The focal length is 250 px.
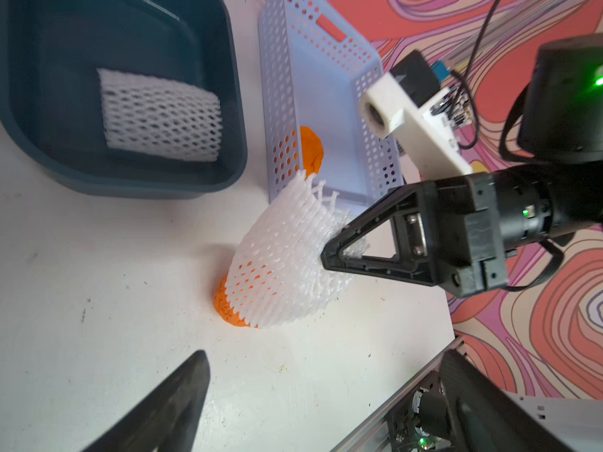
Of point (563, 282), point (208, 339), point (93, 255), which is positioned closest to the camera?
point (93, 255)

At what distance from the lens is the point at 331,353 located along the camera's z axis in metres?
0.364

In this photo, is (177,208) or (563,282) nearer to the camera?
(177,208)

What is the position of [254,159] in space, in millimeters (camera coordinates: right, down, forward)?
(-62, -86, 353)

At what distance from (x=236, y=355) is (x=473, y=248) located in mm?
251

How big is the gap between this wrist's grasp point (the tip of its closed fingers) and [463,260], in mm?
104

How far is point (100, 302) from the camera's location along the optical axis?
0.225m

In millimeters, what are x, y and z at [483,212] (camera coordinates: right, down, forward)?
(103, -7, 133)

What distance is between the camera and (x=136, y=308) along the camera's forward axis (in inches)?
9.38

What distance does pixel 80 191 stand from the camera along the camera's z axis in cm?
22.8

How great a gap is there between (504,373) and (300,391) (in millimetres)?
597

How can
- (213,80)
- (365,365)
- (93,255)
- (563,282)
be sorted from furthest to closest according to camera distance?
(563,282) > (365,365) > (213,80) > (93,255)

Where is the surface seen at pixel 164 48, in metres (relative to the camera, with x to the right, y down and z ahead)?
(-0.155, -0.191, 0.302)

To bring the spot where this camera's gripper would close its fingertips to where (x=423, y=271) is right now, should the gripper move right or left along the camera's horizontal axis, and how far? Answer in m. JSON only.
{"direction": "right", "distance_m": 0.075}

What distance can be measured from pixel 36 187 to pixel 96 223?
0.143 feet

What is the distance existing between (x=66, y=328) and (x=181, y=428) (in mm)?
186

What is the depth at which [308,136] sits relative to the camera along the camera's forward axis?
35.1cm

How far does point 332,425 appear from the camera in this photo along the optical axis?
1.114 feet

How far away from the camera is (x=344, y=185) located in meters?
0.465

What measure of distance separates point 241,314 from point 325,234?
0.300 feet

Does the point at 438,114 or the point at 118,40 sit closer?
the point at 438,114

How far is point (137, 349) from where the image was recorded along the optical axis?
0.232 m

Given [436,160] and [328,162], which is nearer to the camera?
[436,160]

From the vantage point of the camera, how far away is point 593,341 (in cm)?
47.3

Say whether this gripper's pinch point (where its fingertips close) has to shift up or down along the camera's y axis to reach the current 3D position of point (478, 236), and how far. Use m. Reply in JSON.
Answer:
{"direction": "up", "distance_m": 0.043}

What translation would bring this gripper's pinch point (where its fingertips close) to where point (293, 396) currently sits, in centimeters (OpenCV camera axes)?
(-1.7, 14.6, 21.8)

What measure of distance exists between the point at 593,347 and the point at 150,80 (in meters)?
0.862
